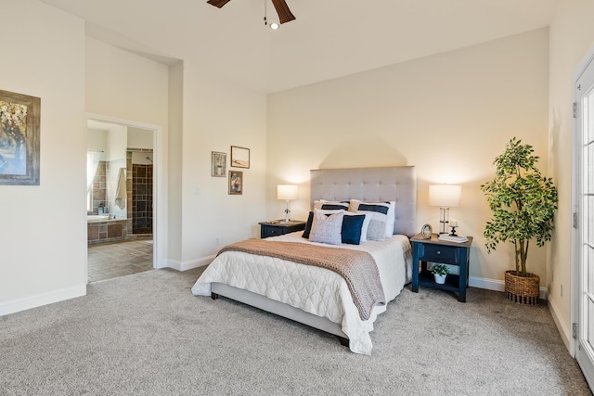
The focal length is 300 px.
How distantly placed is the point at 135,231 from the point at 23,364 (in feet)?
19.9

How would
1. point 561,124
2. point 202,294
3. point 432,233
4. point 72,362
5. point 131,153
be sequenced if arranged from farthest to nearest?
1. point 131,153
2. point 432,233
3. point 202,294
4. point 561,124
5. point 72,362

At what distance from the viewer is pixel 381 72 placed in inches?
175

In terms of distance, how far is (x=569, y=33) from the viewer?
98.3 inches

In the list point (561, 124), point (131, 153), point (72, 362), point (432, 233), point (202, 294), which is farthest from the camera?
point (131, 153)

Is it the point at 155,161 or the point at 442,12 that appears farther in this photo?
the point at 155,161

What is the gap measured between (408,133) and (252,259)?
111 inches

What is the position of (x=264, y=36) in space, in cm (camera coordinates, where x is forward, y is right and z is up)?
(464, -51, 250)

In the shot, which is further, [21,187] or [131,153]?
[131,153]

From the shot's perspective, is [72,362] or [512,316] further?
[512,316]

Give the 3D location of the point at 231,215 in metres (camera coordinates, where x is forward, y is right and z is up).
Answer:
(5.16, -1.13, -0.30)

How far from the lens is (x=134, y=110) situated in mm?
4227

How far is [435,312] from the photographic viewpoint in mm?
2973

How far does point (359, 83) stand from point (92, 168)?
696 centimetres

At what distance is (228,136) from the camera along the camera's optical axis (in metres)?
5.08

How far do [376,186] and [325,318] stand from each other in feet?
7.96

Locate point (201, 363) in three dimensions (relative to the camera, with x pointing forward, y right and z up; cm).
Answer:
(210, -67, -116)

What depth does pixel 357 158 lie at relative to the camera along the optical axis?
471cm

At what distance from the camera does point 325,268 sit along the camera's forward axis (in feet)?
8.31

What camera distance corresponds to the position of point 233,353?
2.22 m

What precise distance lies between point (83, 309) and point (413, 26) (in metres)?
4.93

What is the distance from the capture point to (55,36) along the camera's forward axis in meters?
3.12

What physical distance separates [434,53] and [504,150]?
1557 mm
